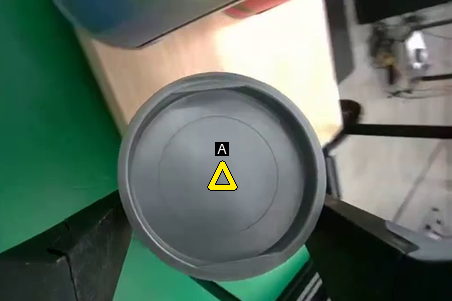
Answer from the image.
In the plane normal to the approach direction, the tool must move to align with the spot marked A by 0.2 cm to the left and 1.8 cm up.
